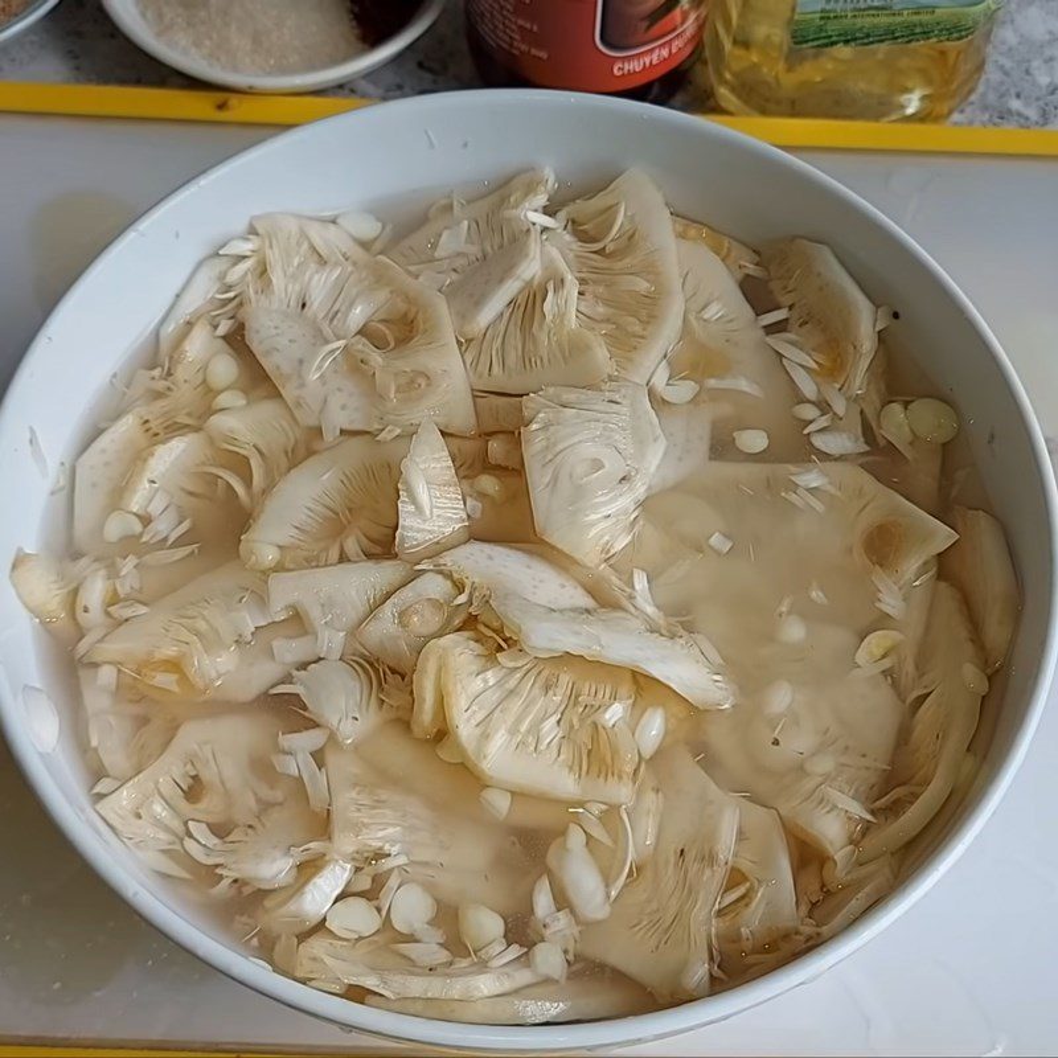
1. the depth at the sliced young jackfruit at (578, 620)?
42.4cm
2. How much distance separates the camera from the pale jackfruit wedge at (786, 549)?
45.6cm
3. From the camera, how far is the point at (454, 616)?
43.3cm
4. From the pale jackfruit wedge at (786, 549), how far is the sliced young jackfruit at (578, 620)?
6.1cm
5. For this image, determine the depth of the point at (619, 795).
42.2cm
